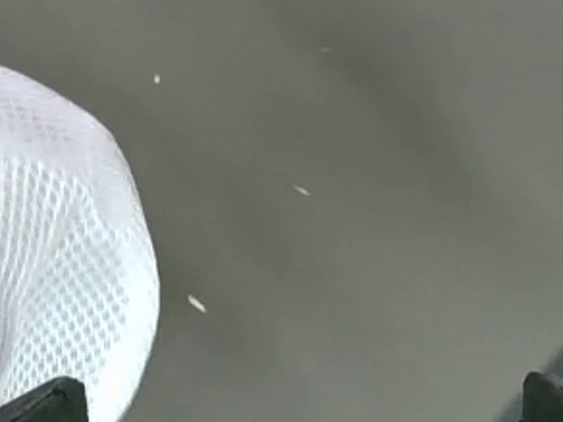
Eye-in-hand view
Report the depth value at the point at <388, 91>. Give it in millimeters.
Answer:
317 millimeters.
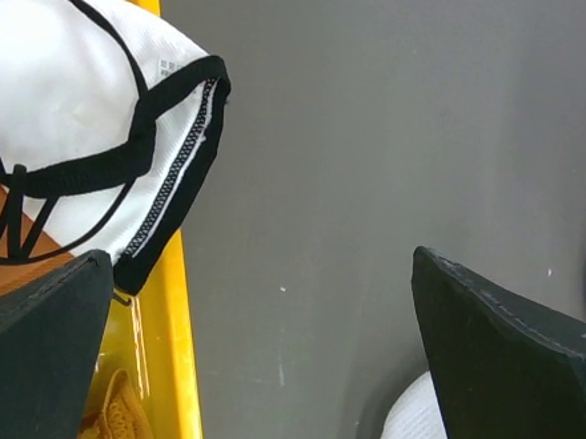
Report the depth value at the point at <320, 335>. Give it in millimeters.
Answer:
384 millimeters.
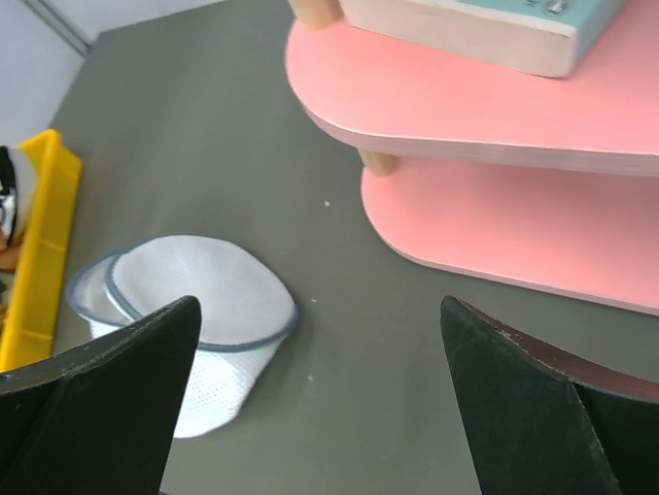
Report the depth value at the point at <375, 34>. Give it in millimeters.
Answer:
222 millimeters.
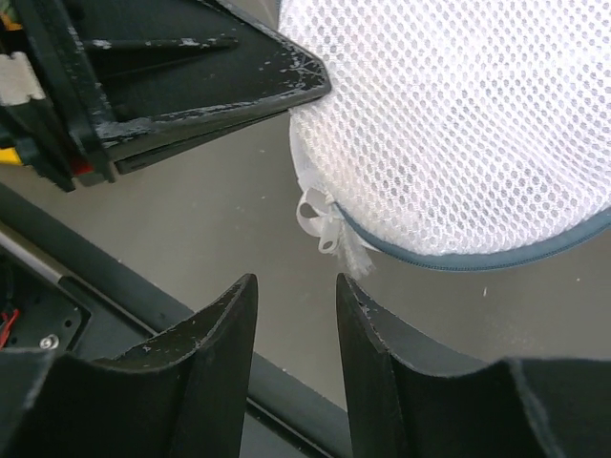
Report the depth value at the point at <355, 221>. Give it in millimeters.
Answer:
141 millimeters.
